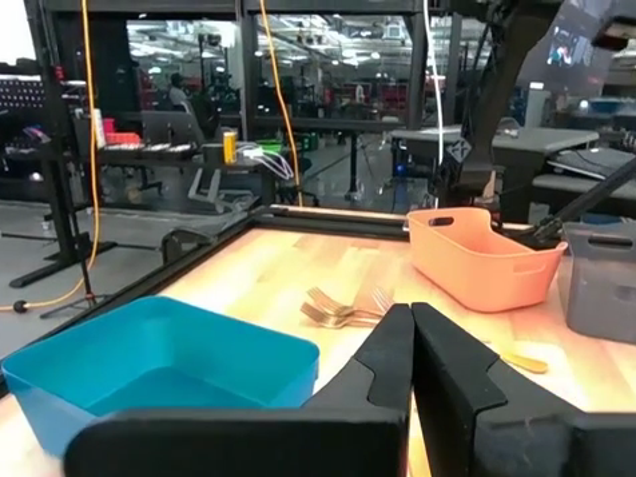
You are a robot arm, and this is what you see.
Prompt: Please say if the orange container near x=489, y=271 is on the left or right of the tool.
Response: The answer is right.

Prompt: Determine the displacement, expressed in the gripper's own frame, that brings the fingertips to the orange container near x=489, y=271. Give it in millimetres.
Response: Go 129 mm right, 143 mm down and 360 mm forward.

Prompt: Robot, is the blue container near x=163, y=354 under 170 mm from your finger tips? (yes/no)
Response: no

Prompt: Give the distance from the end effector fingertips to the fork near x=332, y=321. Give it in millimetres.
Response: 384 mm.

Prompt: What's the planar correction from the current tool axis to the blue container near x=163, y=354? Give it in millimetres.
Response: In the end effector's frame, pointing the fingers straight at the blue container near x=163, y=354 calls for a shift of 198 mm left and 173 mm down.

